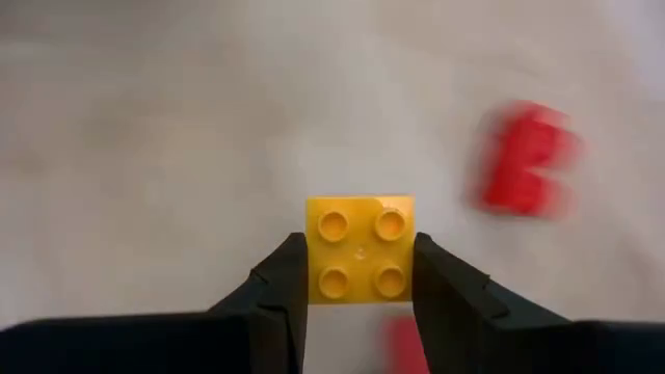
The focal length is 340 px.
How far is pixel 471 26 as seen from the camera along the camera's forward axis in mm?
230

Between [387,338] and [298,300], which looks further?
[387,338]

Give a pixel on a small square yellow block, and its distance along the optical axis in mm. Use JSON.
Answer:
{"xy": [362, 249], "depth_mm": 96}

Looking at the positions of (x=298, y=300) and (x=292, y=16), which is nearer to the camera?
(x=298, y=300)

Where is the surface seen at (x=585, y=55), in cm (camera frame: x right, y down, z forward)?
(16.7, -8.8, 22.1)

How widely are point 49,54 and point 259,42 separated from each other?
0.538 feet

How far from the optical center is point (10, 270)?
0.231m

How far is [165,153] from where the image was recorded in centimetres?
23.5

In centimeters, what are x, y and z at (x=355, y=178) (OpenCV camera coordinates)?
(1.4, -0.7, 22.2)

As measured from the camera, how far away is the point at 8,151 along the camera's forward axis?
9.64 inches

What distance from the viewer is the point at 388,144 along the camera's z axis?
223 millimetres

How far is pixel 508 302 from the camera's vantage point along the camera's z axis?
0.211 ft

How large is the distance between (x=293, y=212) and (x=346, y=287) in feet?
0.430

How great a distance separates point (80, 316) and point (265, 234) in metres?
0.137

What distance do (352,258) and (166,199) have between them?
180mm

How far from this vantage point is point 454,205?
0.214 m

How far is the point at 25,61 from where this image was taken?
255 millimetres

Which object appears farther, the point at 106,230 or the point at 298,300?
the point at 106,230
